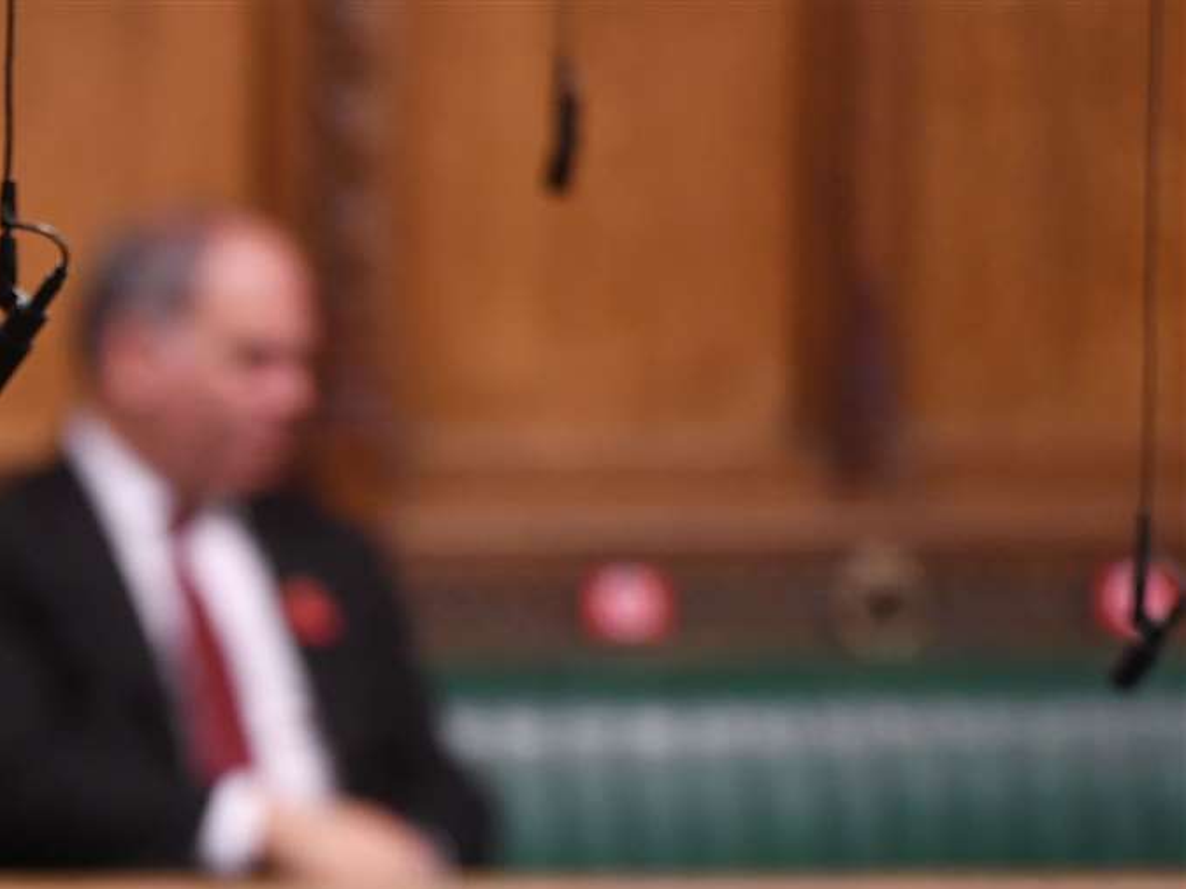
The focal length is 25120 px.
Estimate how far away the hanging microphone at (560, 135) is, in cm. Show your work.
Edge pixels: (570, 57), (557, 198)
Physical span across the view ≈ 10.8 cm
Apparent span = √((570 − 557)² + (198 − 57)²) = 142 px
Distance from the camera = focal length × physical span / apparent span = 25120 × 10.8 / 142 = 1910.5 cm
